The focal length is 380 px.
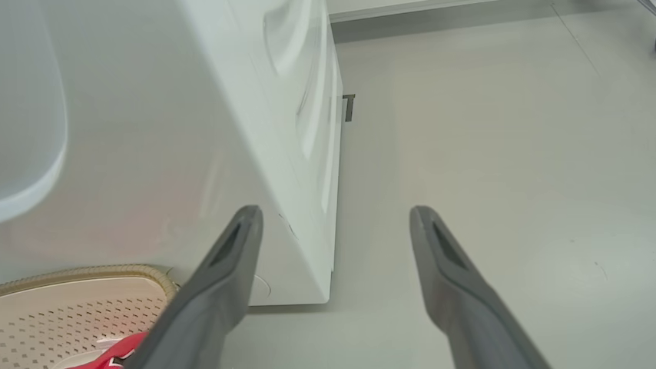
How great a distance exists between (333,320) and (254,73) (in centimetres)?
27.2

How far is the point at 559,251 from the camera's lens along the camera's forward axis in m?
0.400

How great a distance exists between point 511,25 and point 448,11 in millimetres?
134

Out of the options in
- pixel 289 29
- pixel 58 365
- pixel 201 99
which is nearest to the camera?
pixel 201 99

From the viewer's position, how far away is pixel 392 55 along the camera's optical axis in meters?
0.705

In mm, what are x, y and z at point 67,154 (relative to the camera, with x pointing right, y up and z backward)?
(-154, 17, -217)

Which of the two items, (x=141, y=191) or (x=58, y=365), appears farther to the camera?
(x=58, y=365)

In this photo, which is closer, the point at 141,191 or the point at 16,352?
the point at 141,191

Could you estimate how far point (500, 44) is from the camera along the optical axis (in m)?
0.671

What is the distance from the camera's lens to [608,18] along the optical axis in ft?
2.182

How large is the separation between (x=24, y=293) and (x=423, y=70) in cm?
62.4

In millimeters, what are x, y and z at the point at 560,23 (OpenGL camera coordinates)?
(420, 291, -683)

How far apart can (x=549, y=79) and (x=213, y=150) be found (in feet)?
1.870

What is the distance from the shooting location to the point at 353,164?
534mm

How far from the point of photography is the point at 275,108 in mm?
251

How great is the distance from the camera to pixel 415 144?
540 millimetres

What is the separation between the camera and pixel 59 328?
37.5 cm
